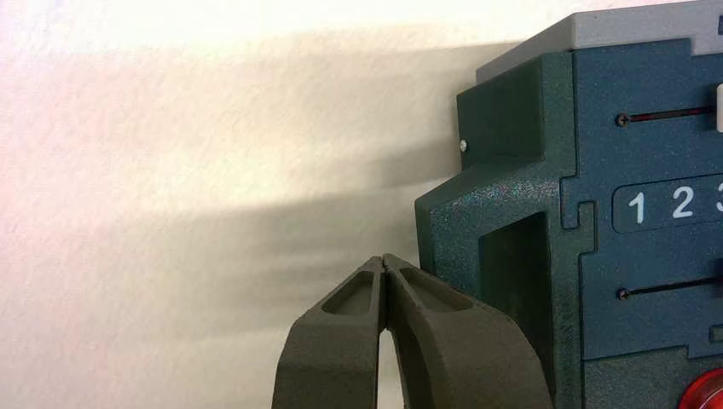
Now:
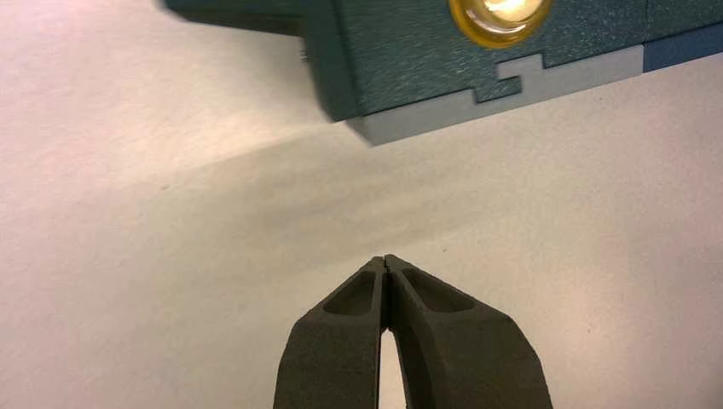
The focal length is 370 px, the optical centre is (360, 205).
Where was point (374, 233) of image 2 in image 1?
out of view
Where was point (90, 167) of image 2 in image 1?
[227, 349]
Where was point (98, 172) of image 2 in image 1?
[233, 354]
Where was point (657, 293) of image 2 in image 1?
out of view
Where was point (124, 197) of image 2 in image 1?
[250, 378]
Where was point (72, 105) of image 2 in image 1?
[226, 294]
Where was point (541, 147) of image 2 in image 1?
hidden
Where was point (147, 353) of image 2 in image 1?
out of view
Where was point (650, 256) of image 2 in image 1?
out of view
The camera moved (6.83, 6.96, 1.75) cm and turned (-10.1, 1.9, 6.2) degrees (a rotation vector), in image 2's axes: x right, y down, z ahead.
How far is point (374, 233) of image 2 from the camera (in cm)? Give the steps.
Match in image 1: out of view, so can't triangulate
Depth: about 22.6 cm
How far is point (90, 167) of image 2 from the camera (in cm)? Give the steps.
Match in image 1: (227, 349)
Lens distortion: small
With the camera's turn undone = (227, 349) rotated by (10.1, -1.9, -6.2) degrees = (233, 293)
Parallax in x = 233 - 90 = 143 px
Pixels from centre = 233 - 360 = -127 px
Depth = (focal length * move right - pixels from centre * move ahead) / parallax = (370 * 6.83 - (-127) * 1.75) / 143 = (2527.1 - (-222.25)) / 143 = 2749.35 / 143 = 19.2 cm
